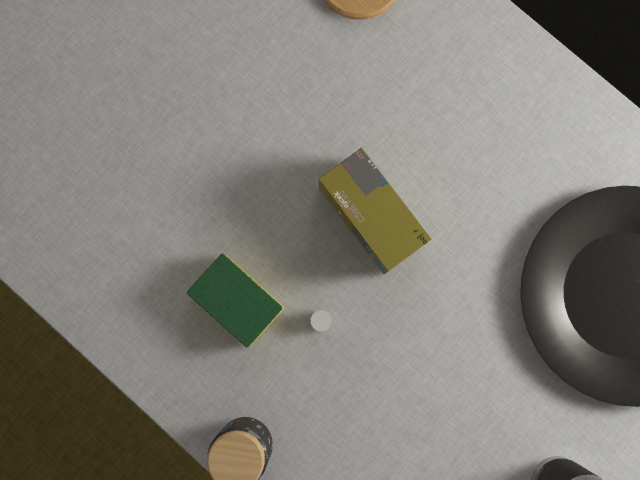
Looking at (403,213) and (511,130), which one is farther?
(511,130)

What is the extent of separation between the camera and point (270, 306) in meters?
0.864

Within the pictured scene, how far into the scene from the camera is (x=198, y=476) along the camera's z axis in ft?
5.666

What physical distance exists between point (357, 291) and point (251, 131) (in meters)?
0.239

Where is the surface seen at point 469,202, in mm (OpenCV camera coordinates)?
(184, -46, 910)

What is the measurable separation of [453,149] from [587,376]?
12.44 inches

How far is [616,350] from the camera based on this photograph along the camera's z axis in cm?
88.7

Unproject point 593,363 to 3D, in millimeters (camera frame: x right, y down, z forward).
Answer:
(326, 147, 880)

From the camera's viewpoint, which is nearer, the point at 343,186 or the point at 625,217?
the point at 343,186

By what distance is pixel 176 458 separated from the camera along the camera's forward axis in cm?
173.1

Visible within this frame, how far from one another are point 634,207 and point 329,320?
0.395m

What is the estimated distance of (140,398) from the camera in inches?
35.03

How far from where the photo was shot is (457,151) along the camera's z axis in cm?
91.6

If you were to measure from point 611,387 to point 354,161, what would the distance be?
405 mm

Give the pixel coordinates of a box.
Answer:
(373, 211)

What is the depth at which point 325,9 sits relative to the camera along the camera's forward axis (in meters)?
0.935

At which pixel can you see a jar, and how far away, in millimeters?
(240, 450), 781 millimeters

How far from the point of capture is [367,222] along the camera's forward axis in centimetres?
83.7
